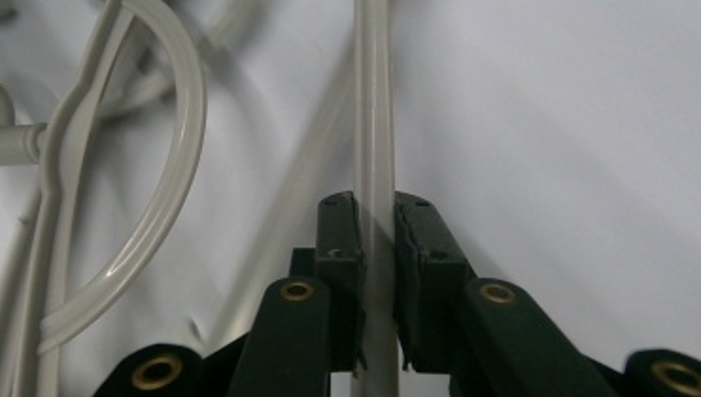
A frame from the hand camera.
Along the camera's viewing axis, the spot at pixel column 605, row 80 is 167mm out.
Along the camera's viewing axis, the spot at pixel column 582, row 327 is 134mm out.
Along the camera's viewing axis, the spot at pixel column 564, row 31 is 175mm out.
Along the camera's viewing axis, the spot at pixel column 426, row 309 is 73mm out.
Along the camera's viewing axis, the spot at pixel column 490, row 16 is 177mm out.
Along the camera's viewing axis, the spot at pixel column 350, row 57 is 167mm out.
The real-world distance between the spot at pixel column 350, row 57 and the spot at pixel column 426, row 309 is approximately 122mm.
The estimated depth of the spot at pixel column 53, row 2 from the camera is 178mm.
